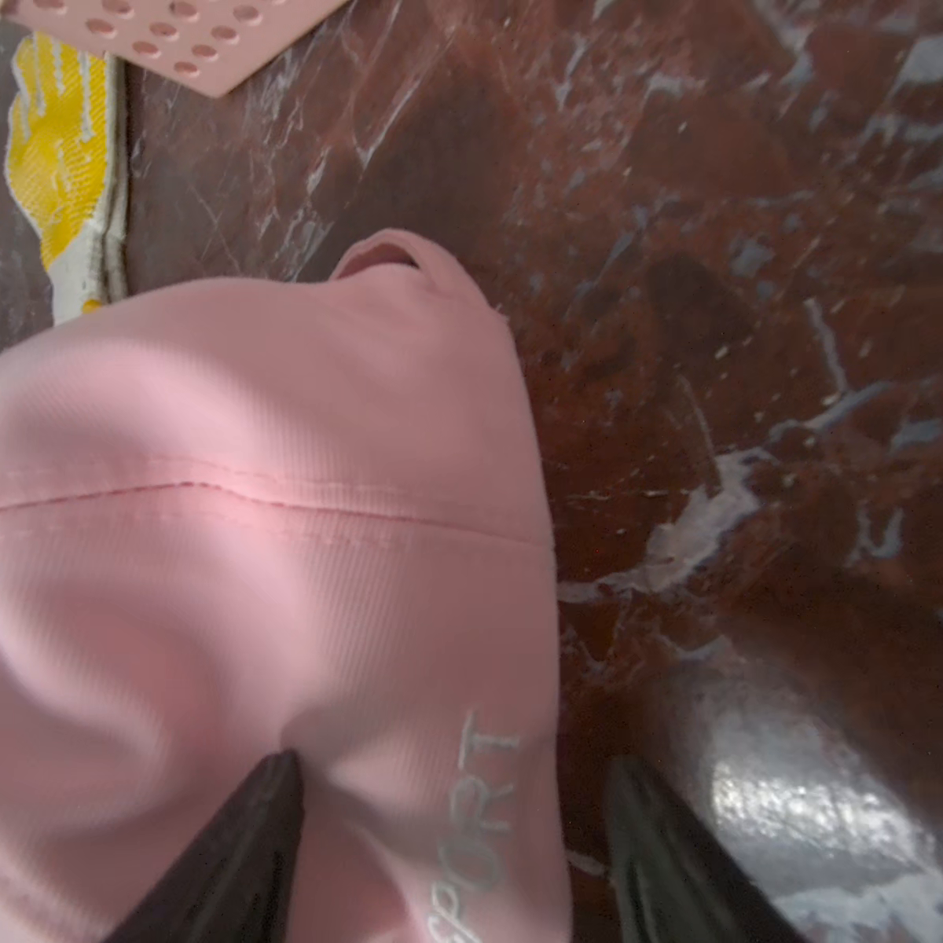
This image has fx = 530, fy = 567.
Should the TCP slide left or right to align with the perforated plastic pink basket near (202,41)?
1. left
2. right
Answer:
1.
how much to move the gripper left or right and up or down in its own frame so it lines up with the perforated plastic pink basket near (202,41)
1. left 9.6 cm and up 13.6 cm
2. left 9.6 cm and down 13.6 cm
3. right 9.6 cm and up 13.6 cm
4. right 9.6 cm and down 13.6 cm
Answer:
1.
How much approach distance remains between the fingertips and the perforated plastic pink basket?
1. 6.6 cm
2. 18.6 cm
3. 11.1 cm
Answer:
2.
